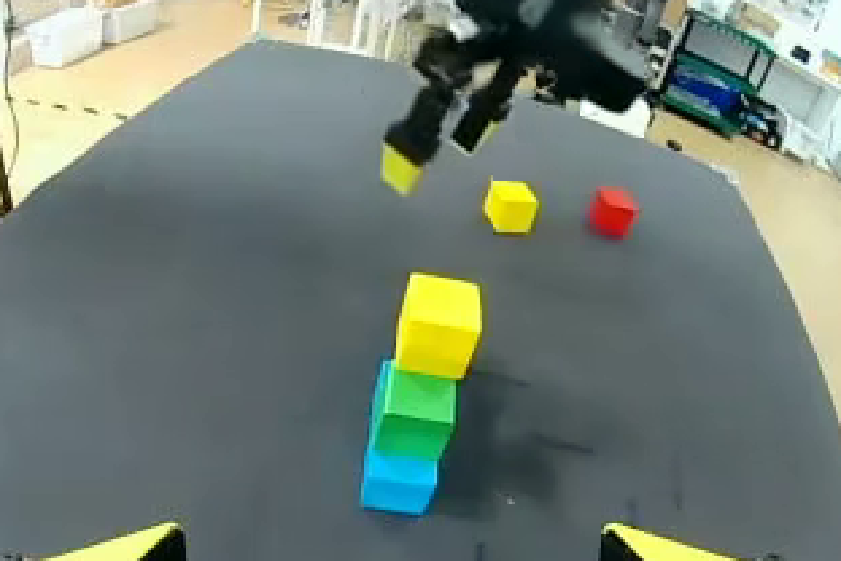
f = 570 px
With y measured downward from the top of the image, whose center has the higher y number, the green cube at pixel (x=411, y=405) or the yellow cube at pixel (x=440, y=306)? the green cube
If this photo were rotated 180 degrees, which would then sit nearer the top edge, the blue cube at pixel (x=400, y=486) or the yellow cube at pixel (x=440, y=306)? the blue cube
